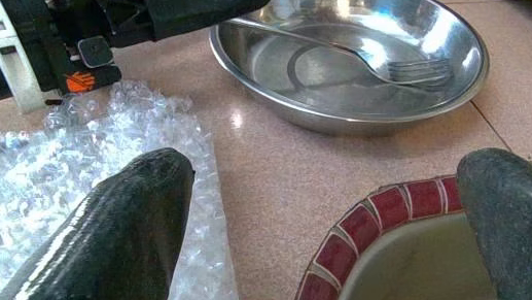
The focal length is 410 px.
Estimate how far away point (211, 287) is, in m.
0.12
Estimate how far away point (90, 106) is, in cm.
18.9
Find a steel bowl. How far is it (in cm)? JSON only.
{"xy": [318, 87], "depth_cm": 25.7}
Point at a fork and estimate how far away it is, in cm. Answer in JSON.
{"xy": [421, 71], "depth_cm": 27.1}
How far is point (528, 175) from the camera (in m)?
0.08
